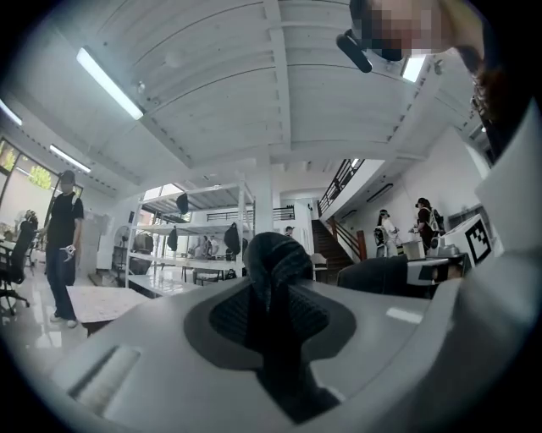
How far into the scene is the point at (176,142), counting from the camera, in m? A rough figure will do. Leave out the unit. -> 1.76
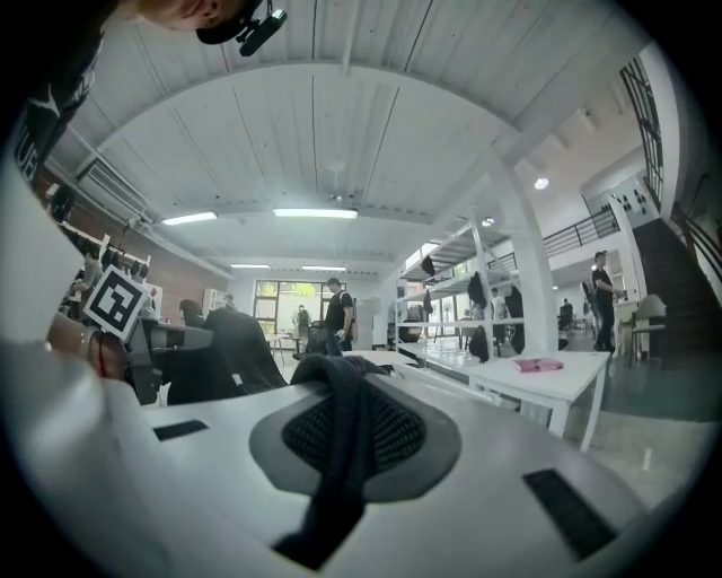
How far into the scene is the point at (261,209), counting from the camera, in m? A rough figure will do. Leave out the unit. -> 2.27
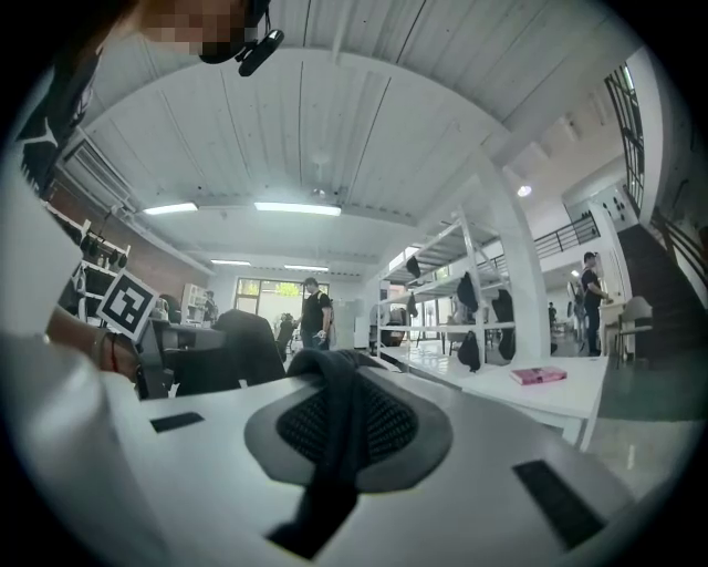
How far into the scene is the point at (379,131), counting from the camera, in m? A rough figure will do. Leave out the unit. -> 1.33
